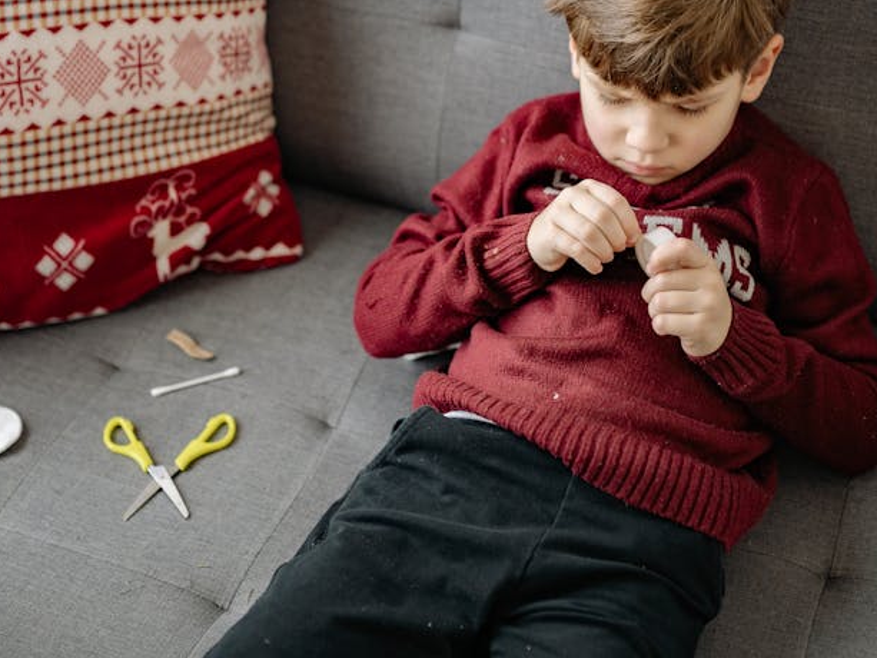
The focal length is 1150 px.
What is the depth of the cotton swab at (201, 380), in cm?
134.2
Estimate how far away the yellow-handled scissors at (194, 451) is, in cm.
125.7
